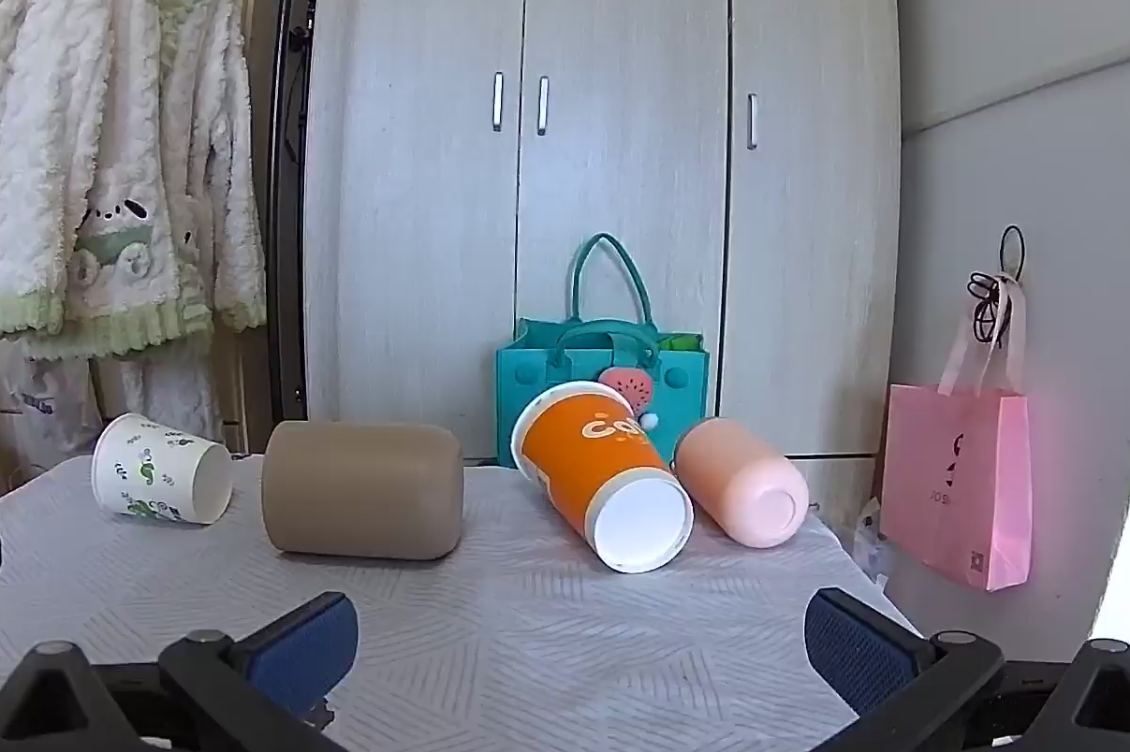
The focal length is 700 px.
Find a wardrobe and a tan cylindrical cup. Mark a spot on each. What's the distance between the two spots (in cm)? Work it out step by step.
Wardrobe: at (578, 26), depth ≈ 100.3 cm
Tan cylindrical cup: at (344, 490), depth ≈ 35.0 cm
Gap across the image ≈ 71.9 cm
Depth gap = 100.3 - 35.0 = 65.3 cm
Straight-line distance = √(gap across the image² + depth gap²) = √(71.9² + 65.3²) = 97.1 cm
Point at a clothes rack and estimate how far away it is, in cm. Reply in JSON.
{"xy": [276, 233], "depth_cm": 112.7}
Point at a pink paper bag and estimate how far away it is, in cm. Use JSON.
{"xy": [957, 478], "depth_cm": 88.4}
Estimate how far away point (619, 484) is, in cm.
36.6
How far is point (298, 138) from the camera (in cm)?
123.9
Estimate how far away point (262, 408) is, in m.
1.278
